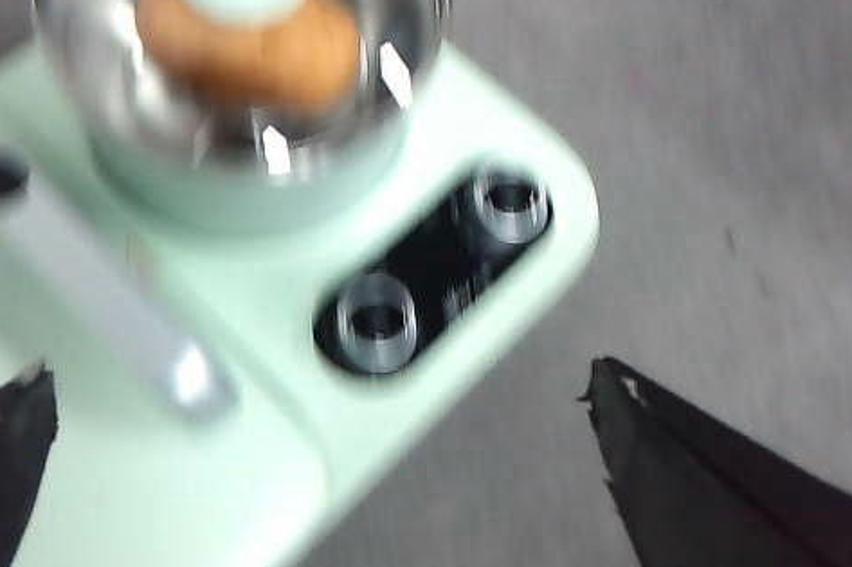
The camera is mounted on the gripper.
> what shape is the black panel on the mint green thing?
It's an elongated strip with rounded ends.
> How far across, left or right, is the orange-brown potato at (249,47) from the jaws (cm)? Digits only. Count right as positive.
-3.0
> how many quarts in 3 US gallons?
There are 12 quarts in 3 US gallons.
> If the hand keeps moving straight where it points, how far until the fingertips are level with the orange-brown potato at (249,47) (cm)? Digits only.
20.6
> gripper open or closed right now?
Open, fingers apart
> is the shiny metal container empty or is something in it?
Not empty, something's in it
